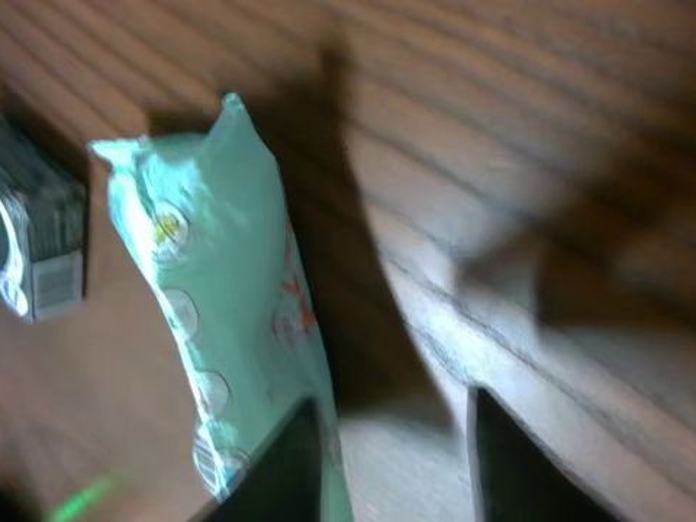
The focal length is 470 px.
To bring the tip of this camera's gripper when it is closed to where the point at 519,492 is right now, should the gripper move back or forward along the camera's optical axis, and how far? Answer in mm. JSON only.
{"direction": "back", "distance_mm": 36}

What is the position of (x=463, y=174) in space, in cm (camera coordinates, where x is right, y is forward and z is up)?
(2.5, 10.2, 1.9)

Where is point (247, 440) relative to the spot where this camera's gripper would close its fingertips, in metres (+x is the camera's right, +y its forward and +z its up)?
(-0.030, 0.015, -0.007)

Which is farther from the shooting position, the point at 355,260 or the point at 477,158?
the point at 355,260

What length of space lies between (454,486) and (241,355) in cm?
7.3

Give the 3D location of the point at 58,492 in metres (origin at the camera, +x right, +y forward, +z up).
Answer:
(-0.203, 0.346, -0.163)

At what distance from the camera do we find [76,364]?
0.254 m

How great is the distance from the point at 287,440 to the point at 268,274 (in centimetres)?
4.9

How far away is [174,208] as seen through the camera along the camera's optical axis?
3.97 inches

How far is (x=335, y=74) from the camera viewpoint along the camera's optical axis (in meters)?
0.112

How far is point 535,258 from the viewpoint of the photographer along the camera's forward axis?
0.098m

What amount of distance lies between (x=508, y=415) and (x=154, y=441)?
20.6 centimetres

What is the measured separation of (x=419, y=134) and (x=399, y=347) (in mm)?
57

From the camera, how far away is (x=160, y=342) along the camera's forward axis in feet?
0.652

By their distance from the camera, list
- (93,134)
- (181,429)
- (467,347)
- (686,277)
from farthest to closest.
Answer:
(181,429)
(93,134)
(467,347)
(686,277)

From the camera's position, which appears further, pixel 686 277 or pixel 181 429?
pixel 181 429

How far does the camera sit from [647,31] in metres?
0.075

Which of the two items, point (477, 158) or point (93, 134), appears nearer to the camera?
point (477, 158)

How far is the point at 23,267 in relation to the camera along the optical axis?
0.189m

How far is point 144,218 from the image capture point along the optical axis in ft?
0.341

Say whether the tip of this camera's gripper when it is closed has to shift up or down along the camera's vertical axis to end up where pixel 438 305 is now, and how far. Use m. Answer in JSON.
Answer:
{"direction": "up", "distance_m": 0.023}

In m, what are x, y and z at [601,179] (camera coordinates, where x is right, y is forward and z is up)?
(0.048, 0.086, 0.016)

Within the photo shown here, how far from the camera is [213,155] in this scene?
0.101m

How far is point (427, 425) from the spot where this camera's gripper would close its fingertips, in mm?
41

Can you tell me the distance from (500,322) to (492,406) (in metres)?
0.032

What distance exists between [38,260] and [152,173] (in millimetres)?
116

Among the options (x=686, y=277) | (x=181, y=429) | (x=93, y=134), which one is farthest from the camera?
(x=181, y=429)
